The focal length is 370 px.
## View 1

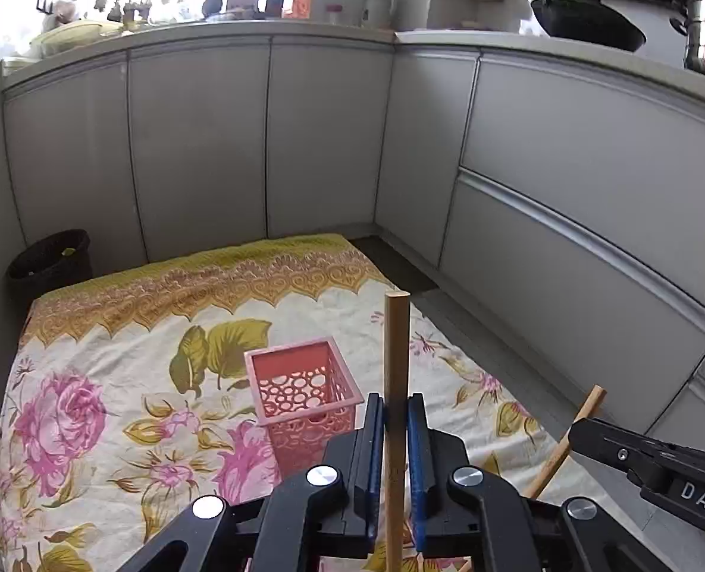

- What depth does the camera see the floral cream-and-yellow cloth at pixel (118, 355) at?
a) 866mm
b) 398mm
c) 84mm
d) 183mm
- b) 398mm
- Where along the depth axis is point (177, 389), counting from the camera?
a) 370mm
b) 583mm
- a) 370mm
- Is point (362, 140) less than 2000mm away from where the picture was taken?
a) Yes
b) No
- a) Yes
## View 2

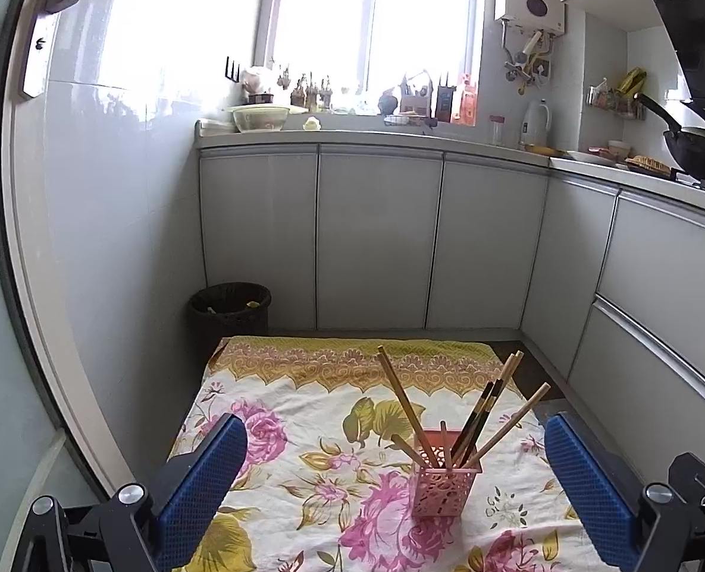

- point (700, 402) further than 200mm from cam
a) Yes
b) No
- a) Yes
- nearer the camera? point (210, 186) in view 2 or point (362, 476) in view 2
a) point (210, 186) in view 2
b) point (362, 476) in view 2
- b) point (362, 476) in view 2
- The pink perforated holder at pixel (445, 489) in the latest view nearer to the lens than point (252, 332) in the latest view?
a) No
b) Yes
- b) Yes
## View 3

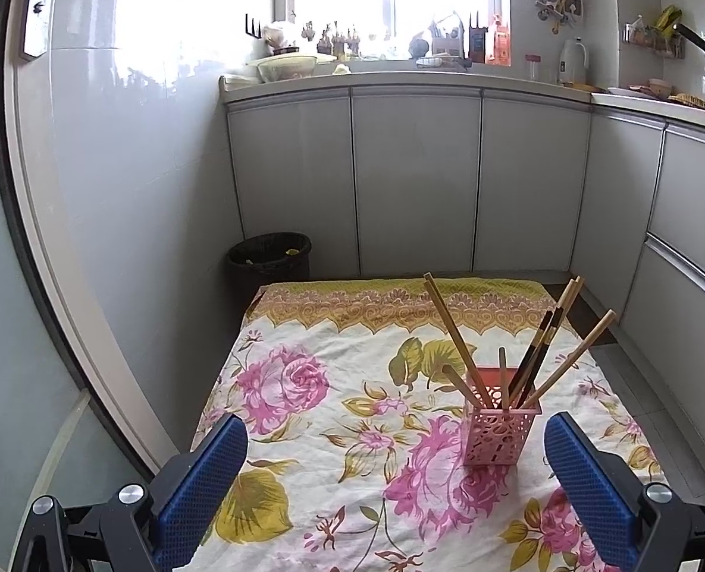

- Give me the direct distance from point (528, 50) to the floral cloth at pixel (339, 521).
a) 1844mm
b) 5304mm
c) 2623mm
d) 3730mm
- a) 1844mm
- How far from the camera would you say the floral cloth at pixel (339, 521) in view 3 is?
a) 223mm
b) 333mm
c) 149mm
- b) 333mm
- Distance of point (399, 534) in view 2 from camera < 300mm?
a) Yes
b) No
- b) No
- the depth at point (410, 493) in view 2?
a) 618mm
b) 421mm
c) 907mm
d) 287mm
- b) 421mm
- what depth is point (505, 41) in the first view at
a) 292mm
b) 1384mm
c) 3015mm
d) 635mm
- d) 635mm
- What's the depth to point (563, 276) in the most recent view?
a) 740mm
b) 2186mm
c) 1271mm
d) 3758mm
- c) 1271mm
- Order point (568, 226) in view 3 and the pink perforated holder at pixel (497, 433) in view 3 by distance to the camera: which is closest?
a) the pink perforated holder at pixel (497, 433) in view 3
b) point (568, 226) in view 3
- a) the pink perforated holder at pixel (497, 433) in view 3
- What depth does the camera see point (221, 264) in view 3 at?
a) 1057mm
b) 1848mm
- a) 1057mm
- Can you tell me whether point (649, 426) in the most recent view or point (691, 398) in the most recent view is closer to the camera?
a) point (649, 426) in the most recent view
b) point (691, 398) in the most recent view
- b) point (691, 398) in the most recent view
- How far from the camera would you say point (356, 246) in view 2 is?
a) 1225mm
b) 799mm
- a) 1225mm
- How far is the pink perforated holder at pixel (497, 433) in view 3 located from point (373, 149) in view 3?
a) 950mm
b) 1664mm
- a) 950mm
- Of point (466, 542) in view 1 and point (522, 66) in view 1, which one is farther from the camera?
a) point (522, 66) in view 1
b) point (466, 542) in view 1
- a) point (522, 66) in view 1
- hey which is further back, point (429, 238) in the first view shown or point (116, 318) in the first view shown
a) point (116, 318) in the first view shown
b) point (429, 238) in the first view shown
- b) point (429, 238) in the first view shown
